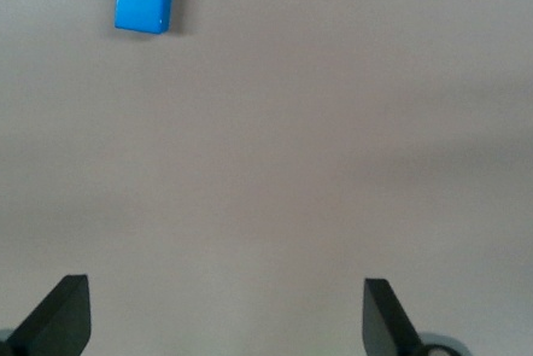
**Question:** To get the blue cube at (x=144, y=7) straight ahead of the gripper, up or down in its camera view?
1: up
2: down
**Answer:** 1

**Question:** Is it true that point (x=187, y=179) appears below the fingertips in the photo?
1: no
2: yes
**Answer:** 1

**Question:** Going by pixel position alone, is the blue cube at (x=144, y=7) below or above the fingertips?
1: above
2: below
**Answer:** 1

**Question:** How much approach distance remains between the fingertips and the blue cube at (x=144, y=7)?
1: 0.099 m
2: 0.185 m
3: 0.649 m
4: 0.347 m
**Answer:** 4

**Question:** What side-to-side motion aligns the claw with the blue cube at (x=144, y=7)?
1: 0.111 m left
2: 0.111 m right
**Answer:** 1

